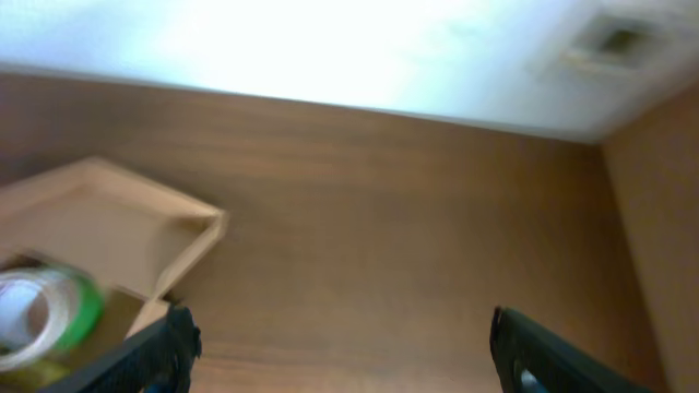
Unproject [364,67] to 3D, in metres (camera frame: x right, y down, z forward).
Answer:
(0.027, -0.194, 0.536)

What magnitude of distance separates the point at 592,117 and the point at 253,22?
591 mm

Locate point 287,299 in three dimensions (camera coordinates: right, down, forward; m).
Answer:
(-0.079, 0.141, 0.479)

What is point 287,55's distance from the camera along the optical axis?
0.52 m

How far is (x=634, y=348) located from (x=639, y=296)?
8.8 centimetres

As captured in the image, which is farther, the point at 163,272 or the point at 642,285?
the point at 642,285

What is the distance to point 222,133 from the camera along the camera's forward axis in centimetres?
56.1

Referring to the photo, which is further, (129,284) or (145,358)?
(129,284)

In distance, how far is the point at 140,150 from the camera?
0.53 metres

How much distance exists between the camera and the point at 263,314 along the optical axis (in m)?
0.47

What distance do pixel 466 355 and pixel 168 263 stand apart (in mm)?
426

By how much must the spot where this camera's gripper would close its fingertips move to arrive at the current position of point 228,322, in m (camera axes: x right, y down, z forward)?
(-0.151, 0.130, 0.360)

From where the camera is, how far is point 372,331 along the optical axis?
48.1 centimetres

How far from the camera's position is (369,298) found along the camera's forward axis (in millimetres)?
498

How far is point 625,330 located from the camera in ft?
1.79

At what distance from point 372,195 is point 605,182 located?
1.481 ft

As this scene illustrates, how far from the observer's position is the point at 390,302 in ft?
1.64

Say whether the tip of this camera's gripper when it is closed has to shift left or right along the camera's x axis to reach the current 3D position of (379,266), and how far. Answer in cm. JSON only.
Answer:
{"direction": "right", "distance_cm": 4.9}

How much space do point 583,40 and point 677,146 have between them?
0.25 metres

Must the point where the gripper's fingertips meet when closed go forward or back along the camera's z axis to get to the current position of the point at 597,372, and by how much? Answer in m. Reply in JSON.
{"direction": "back", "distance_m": 0.033}

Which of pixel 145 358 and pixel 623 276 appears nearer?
pixel 145 358

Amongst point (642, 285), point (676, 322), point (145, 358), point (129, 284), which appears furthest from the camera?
point (642, 285)

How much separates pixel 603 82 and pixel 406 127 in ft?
1.01

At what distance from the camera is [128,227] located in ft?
1.58

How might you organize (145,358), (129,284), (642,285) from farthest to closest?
(642,285), (129,284), (145,358)

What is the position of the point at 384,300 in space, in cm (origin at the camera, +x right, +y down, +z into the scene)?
(5.5, 14.9, 50.0)

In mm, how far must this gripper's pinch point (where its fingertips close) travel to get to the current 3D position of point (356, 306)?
414
